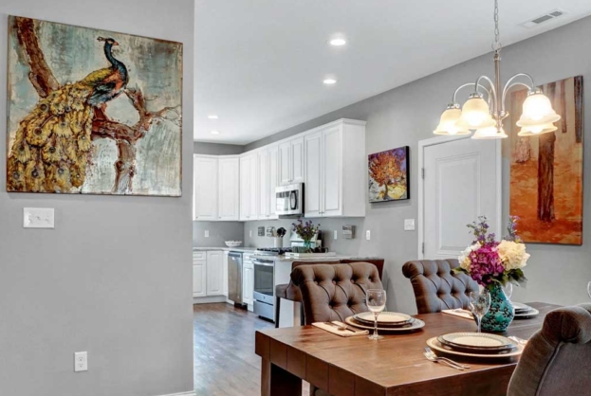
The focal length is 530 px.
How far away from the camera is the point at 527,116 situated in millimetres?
2303

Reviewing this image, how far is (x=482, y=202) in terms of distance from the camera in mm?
4343

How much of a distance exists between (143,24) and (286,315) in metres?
3.44

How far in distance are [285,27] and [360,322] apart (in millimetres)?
2508

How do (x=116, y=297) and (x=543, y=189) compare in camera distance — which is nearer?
(x=116, y=297)

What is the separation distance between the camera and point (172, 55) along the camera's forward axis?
10.8 ft

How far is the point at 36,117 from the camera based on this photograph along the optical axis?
2947mm

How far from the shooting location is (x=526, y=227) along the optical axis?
154 inches

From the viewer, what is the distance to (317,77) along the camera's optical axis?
16.9ft

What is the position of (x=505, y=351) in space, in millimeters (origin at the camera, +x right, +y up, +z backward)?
(671, -492, -1660)

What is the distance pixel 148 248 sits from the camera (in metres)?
3.20

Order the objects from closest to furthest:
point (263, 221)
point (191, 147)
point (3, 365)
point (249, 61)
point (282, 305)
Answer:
point (3, 365), point (191, 147), point (249, 61), point (282, 305), point (263, 221)

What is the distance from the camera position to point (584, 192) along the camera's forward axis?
3.52m

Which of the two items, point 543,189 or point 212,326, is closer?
point 543,189

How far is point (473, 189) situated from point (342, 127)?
189 cm

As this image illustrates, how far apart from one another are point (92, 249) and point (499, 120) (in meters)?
2.27

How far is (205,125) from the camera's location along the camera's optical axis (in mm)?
7299

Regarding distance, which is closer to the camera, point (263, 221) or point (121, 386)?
point (121, 386)

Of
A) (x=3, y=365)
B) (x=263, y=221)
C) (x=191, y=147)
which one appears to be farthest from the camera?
(x=263, y=221)

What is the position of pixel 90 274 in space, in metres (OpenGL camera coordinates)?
(-1.17, -0.44, -3.05)

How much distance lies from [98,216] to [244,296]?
4418mm

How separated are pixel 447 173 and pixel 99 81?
9.85 feet

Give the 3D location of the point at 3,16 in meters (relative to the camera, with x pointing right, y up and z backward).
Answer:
(-1.53, 0.94, -2.94)
